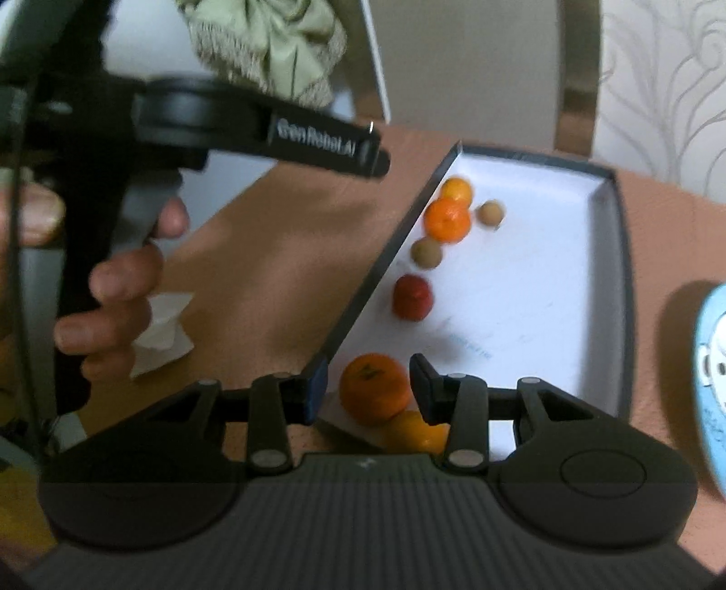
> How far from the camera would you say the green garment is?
0.396 metres
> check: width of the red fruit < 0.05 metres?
yes
